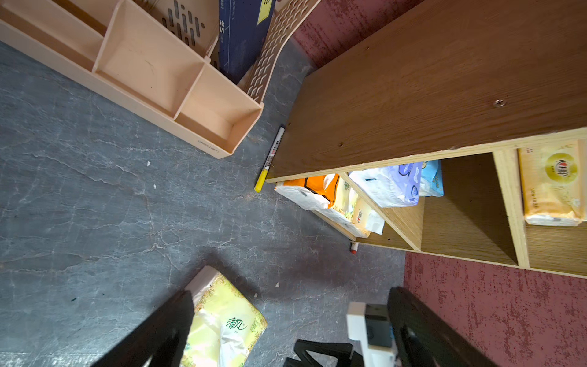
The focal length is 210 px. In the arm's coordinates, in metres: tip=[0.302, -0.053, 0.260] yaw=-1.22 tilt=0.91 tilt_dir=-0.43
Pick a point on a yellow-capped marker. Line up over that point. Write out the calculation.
Yellow-capped marker: at (268, 162)
Going straight down, the gripper lands at: (168, 240)
Offset right in the image: about 0.157 m
Offset up in the image: about 0.124 m
Image right, in the arm's axes = (cos(yaw), sin(yaw)) = (cos(-1.22), sin(-1.22)) = (0.344, -0.939)
Image up, in the arm's axes = (-sin(yaw), cos(yaw)) = (0.939, 0.344)
Move = offset right * image right + offset up * image up = 0.157 * (0.344, -0.939) + 0.124 * (0.939, 0.344) = (0.170, -0.105) m
Target = tip + move = (0.302, -0.053) + (0.170, -0.105) = (0.472, -0.158) m
Distance to move = sqrt(0.170^2 + (-0.105)^2) = 0.200 m
Already lined up (within 0.02 m)? 0.200 >= 0.02, so no
